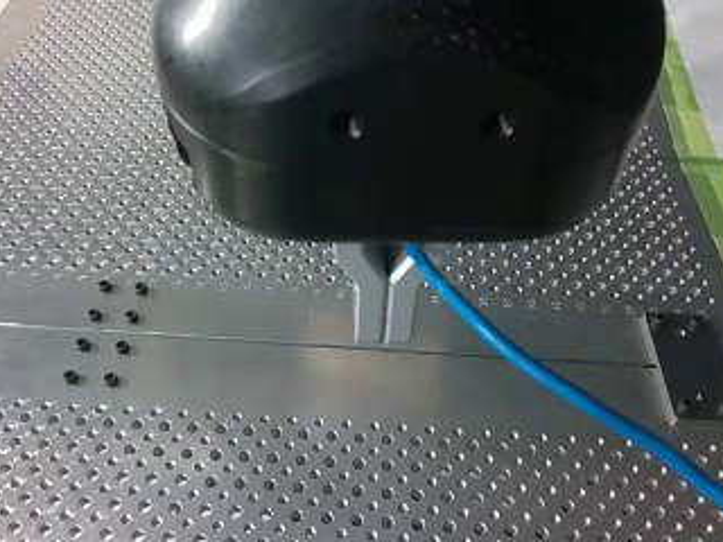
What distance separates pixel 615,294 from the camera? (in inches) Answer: 23.2
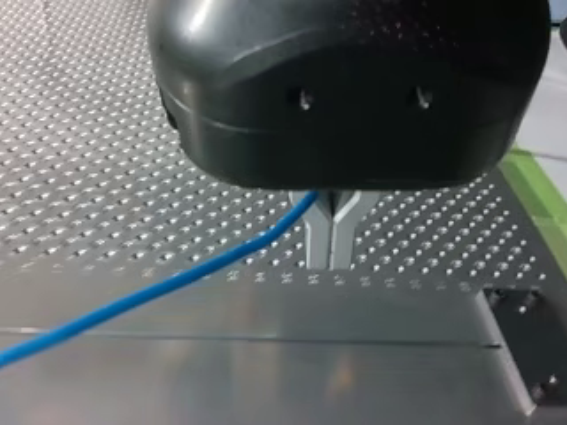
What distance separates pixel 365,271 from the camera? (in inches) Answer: 16.2
